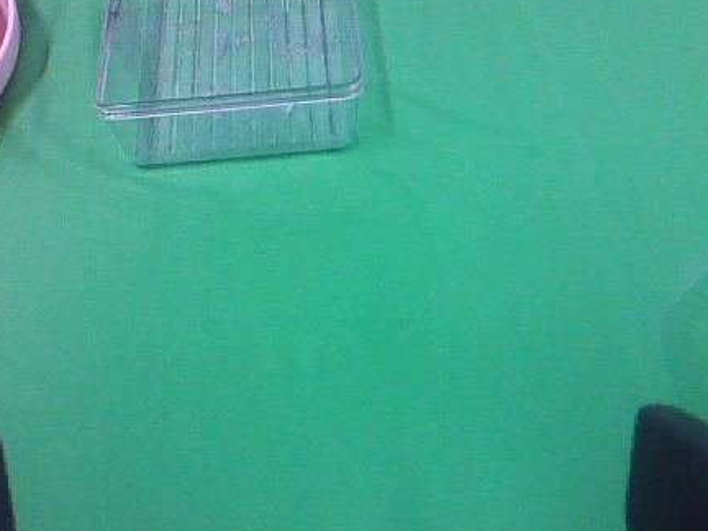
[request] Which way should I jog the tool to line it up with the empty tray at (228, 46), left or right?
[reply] left
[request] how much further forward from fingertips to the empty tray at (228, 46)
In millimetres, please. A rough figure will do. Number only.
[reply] 394
